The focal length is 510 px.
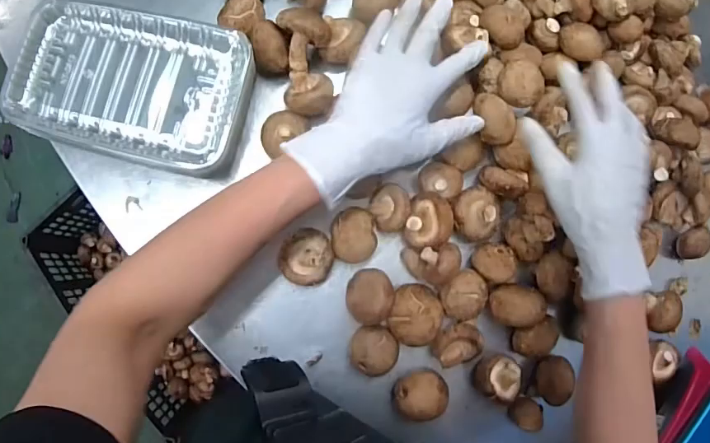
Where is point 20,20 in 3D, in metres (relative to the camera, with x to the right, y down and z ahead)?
(-0.384, -0.207, 0.445)

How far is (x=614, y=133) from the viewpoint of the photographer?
361 mm

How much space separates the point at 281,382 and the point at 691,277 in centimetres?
48.8

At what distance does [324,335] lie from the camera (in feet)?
1.517

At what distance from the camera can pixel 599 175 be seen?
35.0 cm

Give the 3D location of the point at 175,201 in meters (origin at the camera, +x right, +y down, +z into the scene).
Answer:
(-0.171, -0.016, 0.463)

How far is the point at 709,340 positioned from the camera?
496 mm

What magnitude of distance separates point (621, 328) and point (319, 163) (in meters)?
0.253

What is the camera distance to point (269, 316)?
46.3cm

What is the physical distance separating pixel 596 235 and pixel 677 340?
0.274m

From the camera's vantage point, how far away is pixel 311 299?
46.5 centimetres

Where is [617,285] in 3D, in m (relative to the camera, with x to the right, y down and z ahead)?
(0.190, 0.052, 0.335)

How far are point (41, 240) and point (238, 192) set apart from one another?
0.850m

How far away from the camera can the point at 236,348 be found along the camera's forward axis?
18.00 inches

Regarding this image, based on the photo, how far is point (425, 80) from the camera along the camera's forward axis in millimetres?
394

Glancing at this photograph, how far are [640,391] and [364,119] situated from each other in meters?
0.294

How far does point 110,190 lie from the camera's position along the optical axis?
0.450 m
